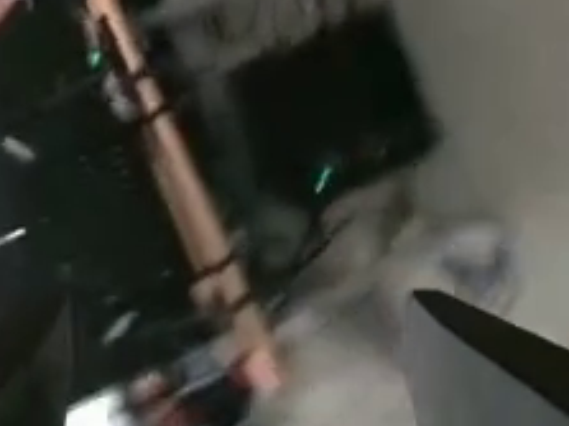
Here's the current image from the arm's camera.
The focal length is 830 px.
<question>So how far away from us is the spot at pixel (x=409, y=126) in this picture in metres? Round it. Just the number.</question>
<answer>2.5</answer>
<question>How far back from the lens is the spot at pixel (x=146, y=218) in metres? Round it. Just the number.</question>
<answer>2.2</answer>
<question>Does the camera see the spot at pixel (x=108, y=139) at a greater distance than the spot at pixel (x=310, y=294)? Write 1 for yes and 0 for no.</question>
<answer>0</answer>
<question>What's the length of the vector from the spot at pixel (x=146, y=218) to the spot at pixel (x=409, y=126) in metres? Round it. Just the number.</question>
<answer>0.8</answer>
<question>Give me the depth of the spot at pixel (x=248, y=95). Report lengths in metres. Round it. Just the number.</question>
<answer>2.3</answer>
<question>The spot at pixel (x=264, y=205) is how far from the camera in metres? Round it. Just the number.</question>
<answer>2.4</answer>
